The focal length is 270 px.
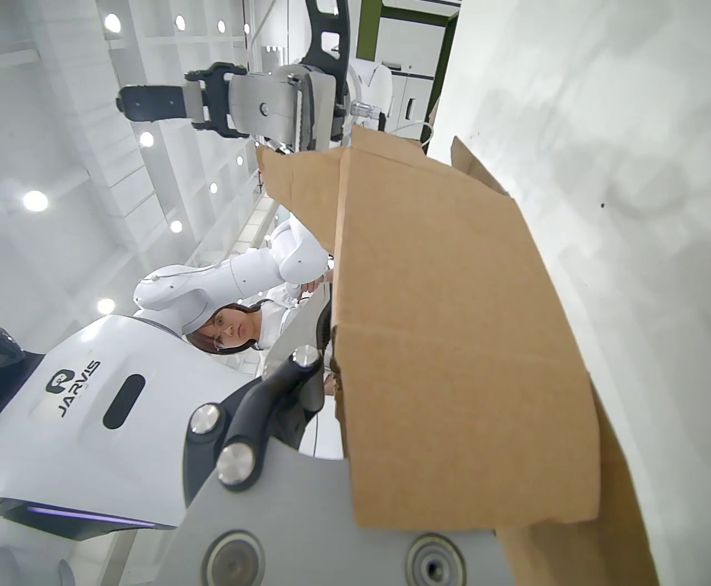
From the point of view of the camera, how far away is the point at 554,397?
65 millimetres

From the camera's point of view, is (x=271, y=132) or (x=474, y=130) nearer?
(x=271, y=132)

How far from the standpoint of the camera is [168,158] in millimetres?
4224

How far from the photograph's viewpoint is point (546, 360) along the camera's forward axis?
7.1 cm

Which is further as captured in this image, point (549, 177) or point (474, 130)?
point (474, 130)

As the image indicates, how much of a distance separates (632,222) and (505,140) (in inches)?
7.21

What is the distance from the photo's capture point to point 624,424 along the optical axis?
14.8cm

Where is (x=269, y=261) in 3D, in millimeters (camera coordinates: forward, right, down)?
(494, -153, -39)

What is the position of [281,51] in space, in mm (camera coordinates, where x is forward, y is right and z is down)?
(5538, -1545, -5080)

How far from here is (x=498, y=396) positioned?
61 millimetres

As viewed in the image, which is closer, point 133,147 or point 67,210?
point 67,210

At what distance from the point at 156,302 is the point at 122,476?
28.3cm

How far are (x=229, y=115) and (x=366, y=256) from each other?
0.20 meters

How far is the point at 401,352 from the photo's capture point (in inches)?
2.37

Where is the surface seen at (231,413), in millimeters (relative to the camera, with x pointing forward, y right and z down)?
(70, -33, 36)

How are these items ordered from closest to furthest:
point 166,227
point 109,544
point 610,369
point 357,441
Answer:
point 357,441, point 610,369, point 109,544, point 166,227

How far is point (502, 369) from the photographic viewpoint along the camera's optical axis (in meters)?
0.07

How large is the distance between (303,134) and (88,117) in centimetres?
506.8

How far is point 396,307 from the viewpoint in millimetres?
66

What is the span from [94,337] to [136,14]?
5.49 meters

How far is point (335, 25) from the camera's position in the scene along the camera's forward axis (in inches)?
7.66

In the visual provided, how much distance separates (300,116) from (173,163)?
5552 millimetres

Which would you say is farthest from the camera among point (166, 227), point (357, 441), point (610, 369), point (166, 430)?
point (166, 227)
